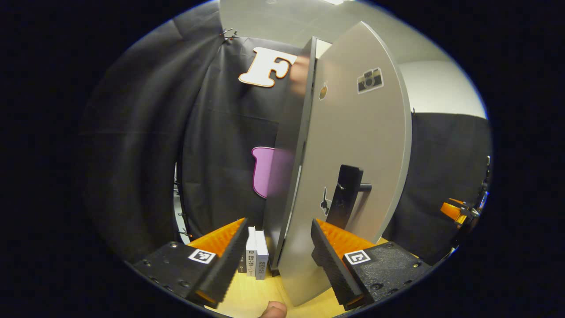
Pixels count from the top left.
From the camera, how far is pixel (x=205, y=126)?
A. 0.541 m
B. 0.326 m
A

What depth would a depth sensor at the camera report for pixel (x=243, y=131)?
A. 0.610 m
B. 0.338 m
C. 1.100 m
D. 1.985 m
A

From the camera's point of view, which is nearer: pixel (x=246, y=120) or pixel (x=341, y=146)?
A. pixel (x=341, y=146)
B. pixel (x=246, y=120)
A

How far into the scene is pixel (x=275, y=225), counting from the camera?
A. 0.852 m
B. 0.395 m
B

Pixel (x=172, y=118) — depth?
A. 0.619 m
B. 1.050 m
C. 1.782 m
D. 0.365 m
D

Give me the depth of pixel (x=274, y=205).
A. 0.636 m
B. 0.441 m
B

